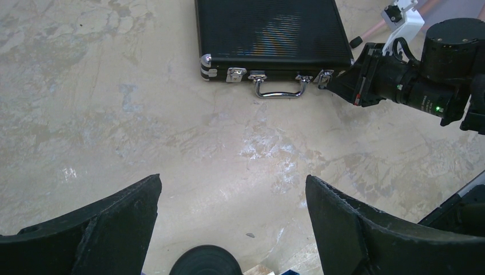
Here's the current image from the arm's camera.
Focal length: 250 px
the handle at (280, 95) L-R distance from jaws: Right by 0.076 m.
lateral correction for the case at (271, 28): Right.
